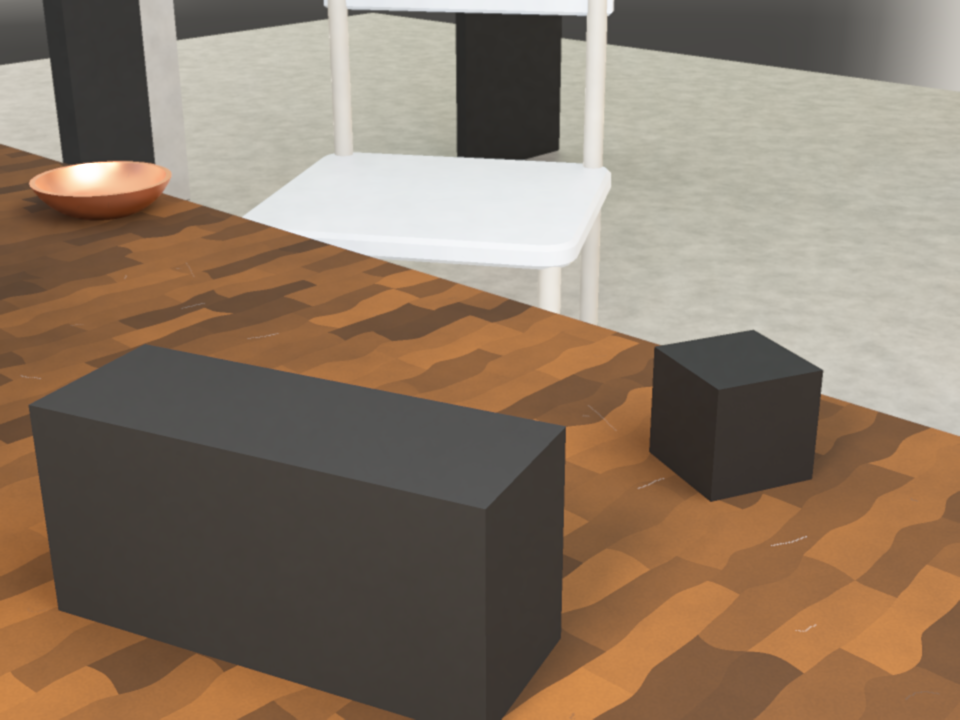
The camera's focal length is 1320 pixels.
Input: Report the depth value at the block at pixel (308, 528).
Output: About 32.1 centimeters.
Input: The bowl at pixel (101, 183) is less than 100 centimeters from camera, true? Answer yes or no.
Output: Yes.
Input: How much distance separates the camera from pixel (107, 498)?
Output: About 34.8 centimeters.
